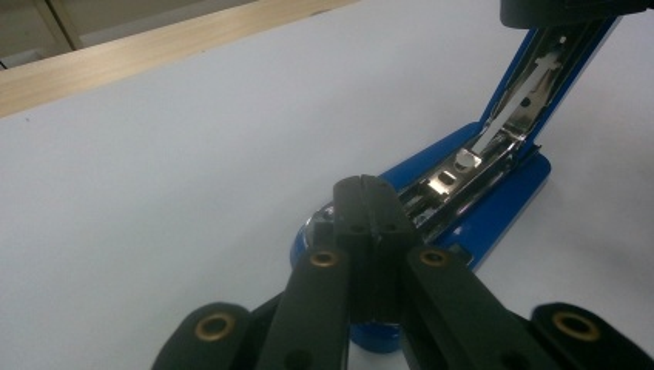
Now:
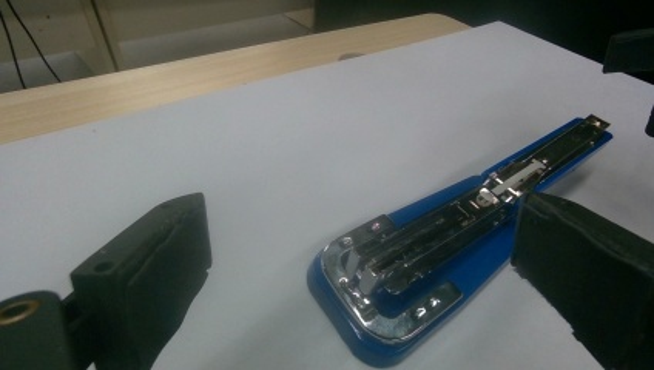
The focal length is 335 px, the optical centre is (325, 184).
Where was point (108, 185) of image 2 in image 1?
[48, 180]
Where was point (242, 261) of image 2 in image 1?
[213, 248]
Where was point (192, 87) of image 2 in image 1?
[147, 63]
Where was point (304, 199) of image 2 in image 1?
[281, 170]
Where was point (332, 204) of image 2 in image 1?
[313, 171]
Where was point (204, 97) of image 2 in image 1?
[157, 70]
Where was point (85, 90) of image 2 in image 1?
[22, 77]
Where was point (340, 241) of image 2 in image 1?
[323, 212]
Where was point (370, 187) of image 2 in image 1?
[356, 148]
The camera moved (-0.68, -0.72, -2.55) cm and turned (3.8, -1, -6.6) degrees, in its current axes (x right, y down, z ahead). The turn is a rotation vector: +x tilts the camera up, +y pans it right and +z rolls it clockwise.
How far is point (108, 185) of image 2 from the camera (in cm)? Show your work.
Match in image 1: (48, 180)
Lens distortion: small
Corrected for the turn = (48, 180) rotated by (-3.8, 1, 6.6) degrees = (59, 171)
Parallax in x = 59 - 108 = -49 px
Pixels from centre = 59 - 325 = -266 px
Depth = (focal length * move right - pixels from centre * move ahead) / parallax = (335 * (-0.68) - (-266) * (-2.55)) / (-49) = (-227.8 - 678.3) / (-49) = -906.1 / (-49) = 18.5 cm
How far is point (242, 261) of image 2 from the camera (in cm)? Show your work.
Match in image 1: (213, 248)
Lens distortion: small
Corrected for the turn = (213, 248) rotated by (-3.8, 1, 6.6) degrees = (210, 258)
Parallax in x = 210 - 242 = -32 px
Pixels from centre = 210 - 325 = -115 px
Depth = (focal length * move right - pixels from centre * move ahead) / parallax = (335 * (-0.68) - (-115) * (-2.55)) / (-32) = (-227.8 - 293.25) / (-32) = -521.05 / (-32) = 16.3 cm
